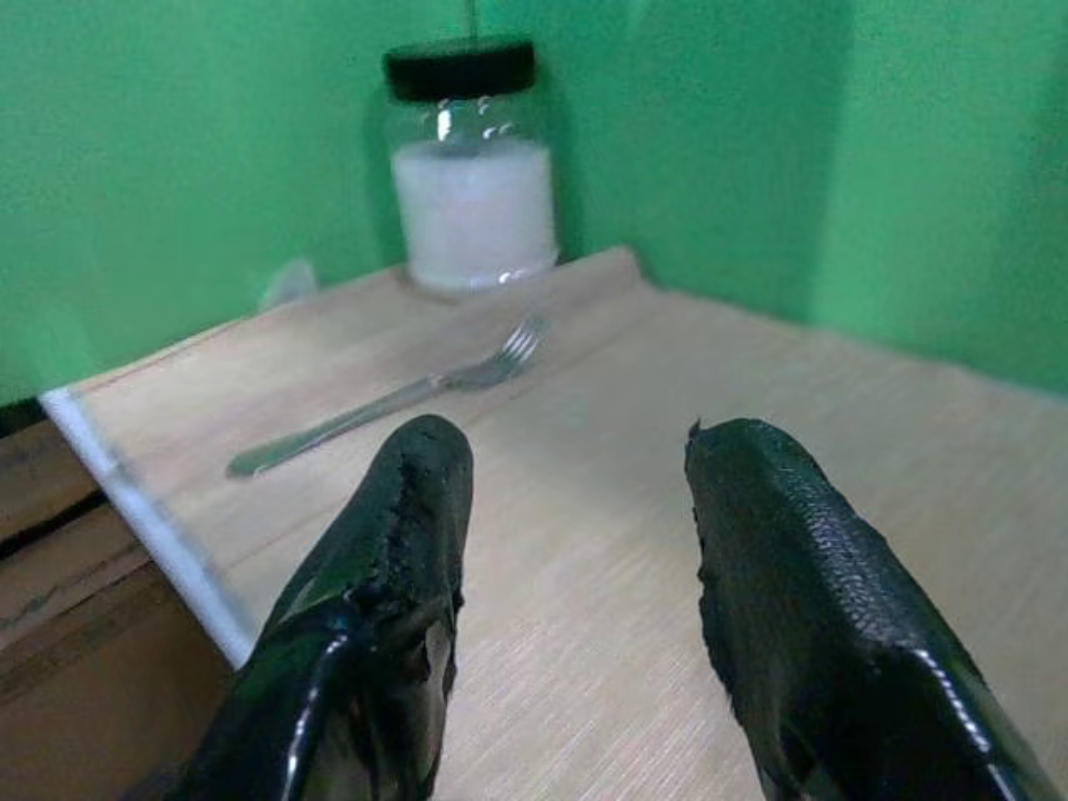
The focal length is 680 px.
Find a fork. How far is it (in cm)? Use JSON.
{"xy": [506, 362], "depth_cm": 37.2}
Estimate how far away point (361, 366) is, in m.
0.379
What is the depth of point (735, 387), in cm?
34.2
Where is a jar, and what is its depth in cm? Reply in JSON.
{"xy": [464, 125], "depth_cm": 40.2}
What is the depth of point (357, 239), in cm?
48.3
